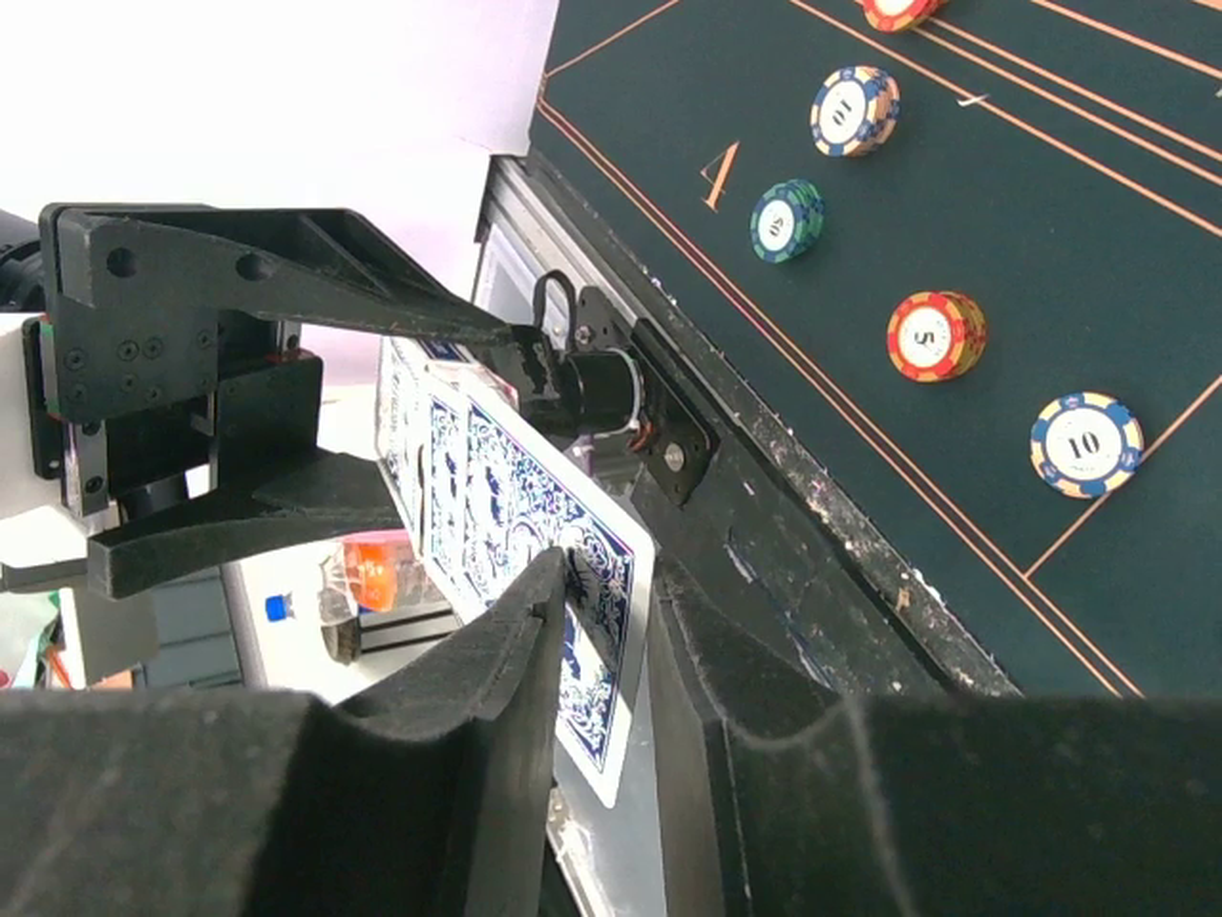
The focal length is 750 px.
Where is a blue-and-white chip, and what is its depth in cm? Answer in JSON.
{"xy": [1087, 446], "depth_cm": 28.8}
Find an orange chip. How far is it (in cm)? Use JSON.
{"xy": [936, 335], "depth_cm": 33.4}
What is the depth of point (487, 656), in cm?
9.1
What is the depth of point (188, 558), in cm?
24.2
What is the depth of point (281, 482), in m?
0.266
